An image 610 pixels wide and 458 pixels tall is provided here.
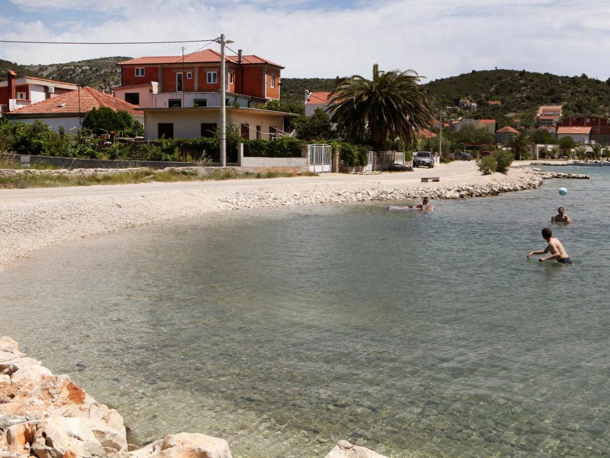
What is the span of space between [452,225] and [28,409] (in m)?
18.7

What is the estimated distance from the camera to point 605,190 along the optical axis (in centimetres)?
4175

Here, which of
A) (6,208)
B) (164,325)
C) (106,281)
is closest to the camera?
(164,325)

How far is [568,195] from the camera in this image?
124ft

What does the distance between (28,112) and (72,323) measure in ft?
161

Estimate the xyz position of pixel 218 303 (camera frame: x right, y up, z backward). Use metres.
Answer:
(-1.57, -1.35, -10.97)

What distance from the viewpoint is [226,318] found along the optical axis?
1004 cm

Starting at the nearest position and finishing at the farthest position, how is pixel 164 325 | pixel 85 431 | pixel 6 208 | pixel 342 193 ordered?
1. pixel 85 431
2. pixel 164 325
3. pixel 6 208
4. pixel 342 193

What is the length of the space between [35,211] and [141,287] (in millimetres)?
7909

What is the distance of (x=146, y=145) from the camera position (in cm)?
3768

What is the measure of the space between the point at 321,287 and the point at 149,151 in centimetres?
2631

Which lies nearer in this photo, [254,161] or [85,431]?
[85,431]

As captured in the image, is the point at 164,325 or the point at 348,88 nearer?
the point at 164,325

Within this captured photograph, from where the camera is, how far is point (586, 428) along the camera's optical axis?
6.18 m

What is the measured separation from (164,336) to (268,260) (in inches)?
243

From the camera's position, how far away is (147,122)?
46368 mm

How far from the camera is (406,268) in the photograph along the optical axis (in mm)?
14308

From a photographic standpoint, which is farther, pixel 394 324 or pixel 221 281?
pixel 221 281

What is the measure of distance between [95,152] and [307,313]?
94.2 feet

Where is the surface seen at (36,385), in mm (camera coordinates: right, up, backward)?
(-2543, -1486, -5746)

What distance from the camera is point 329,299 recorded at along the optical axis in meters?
11.3

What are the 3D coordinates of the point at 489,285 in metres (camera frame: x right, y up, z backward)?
(3.86, -1.18, -12.55)

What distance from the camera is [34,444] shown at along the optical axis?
4328 mm
